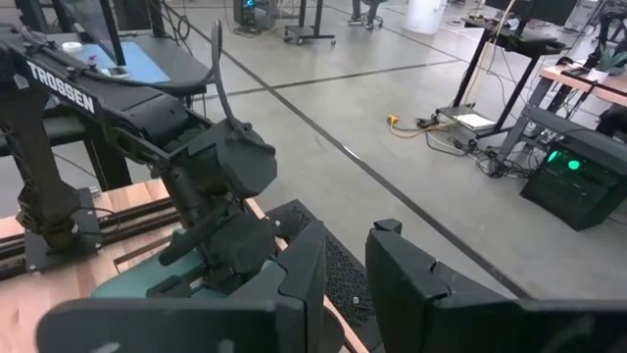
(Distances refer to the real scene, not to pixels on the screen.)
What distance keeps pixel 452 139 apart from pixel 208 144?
3.015 m

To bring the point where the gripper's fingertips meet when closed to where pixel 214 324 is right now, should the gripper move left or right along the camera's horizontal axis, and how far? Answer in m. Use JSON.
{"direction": "left", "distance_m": 0.022}

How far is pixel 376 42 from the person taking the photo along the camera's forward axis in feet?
16.955

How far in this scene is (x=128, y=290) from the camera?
416 mm

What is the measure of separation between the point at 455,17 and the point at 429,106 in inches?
123.41

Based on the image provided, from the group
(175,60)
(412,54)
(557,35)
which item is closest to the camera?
(175,60)

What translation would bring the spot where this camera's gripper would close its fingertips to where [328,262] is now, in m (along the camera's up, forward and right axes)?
(-0.258, 0.936, 0.035)

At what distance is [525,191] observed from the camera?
2.447 meters

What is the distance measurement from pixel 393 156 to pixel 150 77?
6.693 ft

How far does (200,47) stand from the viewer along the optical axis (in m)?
3.902

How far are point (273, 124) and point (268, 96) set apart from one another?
0.562m

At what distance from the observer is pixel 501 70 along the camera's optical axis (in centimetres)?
337.3

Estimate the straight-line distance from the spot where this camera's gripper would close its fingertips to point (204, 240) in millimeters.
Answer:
257

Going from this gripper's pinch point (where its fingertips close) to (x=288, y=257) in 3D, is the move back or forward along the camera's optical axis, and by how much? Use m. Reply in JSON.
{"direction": "back", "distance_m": 0.032}

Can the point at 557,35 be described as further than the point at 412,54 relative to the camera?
No

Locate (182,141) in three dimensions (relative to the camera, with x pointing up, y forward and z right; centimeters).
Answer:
(3.7, 32.5, -13.5)

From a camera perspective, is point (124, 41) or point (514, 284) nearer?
point (124, 41)

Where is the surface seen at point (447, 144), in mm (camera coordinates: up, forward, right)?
(308, 2927, 1220)

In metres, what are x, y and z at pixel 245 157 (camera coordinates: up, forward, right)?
(0.019, 0.300, -0.065)

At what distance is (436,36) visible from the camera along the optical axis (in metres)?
5.604

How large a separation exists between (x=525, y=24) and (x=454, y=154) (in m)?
1.101

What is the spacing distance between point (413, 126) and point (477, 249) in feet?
4.909

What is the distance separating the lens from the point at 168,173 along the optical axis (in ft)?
1.053

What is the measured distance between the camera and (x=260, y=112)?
2992mm

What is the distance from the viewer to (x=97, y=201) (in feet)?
2.514

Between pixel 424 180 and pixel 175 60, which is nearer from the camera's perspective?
pixel 175 60

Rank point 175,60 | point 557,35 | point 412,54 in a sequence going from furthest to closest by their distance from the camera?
point 412,54, point 557,35, point 175,60
